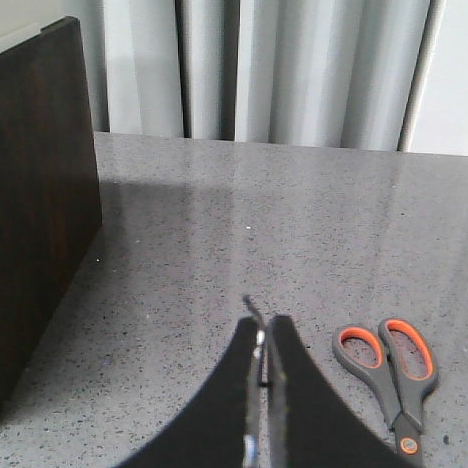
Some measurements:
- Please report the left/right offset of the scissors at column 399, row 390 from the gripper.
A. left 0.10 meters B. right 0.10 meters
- B
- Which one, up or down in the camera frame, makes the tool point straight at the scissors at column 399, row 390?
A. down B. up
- A
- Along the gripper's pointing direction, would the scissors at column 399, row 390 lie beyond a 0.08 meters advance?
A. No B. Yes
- B
